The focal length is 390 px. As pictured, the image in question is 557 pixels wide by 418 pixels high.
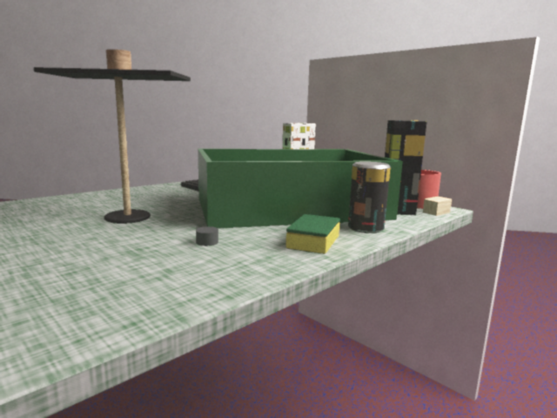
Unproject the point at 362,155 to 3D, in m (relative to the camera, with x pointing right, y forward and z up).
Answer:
(0.196, 0.906, 0.125)

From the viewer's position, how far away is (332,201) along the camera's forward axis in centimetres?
74.6

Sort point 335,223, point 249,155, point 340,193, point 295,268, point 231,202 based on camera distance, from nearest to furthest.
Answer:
1. point 295,268
2. point 335,223
3. point 231,202
4. point 340,193
5. point 249,155

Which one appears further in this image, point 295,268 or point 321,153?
point 321,153

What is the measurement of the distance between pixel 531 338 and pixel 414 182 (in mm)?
1176

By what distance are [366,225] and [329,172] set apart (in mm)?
121

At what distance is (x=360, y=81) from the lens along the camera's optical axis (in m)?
1.32

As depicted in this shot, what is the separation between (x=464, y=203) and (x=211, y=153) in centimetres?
74.2

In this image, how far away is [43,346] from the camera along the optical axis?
342mm

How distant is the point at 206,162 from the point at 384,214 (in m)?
0.33

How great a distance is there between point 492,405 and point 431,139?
82.6 centimetres

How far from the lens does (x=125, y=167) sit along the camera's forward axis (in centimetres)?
72.6

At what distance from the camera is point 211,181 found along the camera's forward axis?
678 millimetres

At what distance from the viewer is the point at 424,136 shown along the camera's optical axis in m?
0.79

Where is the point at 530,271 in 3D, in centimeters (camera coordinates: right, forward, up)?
(145.2, 224.1, -35.9)

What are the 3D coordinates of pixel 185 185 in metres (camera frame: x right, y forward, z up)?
(-0.253, 1.061, 0.065)

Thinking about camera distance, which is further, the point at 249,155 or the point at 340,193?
the point at 249,155

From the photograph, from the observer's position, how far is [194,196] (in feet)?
3.16

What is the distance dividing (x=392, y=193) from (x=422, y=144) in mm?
125

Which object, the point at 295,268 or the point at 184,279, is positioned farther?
the point at 295,268

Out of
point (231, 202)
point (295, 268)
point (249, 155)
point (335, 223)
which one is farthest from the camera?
point (249, 155)

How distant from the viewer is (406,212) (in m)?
0.83

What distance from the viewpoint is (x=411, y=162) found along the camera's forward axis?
0.81m
